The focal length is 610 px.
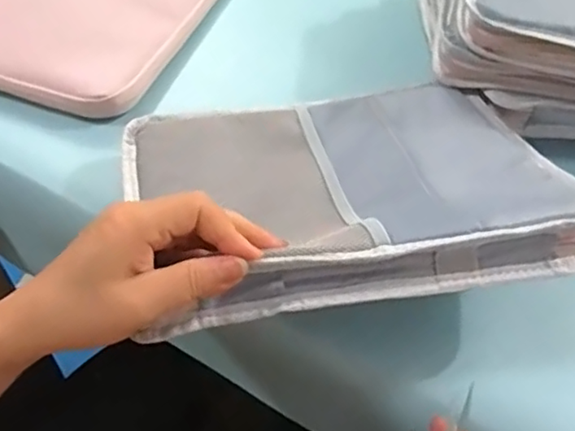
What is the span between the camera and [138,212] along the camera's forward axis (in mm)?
311

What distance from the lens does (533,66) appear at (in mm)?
469

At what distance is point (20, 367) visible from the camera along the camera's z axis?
12.84 inches

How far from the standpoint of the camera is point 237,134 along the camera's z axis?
0.47m

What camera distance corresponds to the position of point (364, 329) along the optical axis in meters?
0.42

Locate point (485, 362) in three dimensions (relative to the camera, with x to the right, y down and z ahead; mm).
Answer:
(129, 96, 405)

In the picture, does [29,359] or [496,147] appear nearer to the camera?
[29,359]

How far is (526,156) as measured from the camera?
43.5 centimetres

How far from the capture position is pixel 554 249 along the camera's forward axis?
0.36 meters

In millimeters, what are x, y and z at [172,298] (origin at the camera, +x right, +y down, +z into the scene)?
(-60, 43, 316)

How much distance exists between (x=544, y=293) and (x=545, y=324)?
0.078 feet

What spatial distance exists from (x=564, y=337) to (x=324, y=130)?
22.4 centimetres

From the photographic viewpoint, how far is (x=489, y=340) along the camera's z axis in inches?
16.23

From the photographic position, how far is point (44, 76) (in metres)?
0.50

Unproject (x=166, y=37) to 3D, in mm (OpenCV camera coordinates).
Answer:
(-113, -166, 564)

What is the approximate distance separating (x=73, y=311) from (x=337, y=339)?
0.19 meters

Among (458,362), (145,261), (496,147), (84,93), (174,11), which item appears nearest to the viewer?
(145,261)

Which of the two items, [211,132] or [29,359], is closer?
[29,359]

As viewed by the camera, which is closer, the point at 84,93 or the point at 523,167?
the point at 523,167

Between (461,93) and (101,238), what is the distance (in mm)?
333

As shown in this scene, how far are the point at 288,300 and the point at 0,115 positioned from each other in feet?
1.09

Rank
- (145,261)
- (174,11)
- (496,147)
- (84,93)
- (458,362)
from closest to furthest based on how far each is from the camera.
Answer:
(145,261)
(458,362)
(496,147)
(84,93)
(174,11)

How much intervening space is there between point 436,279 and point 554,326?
0.12 m
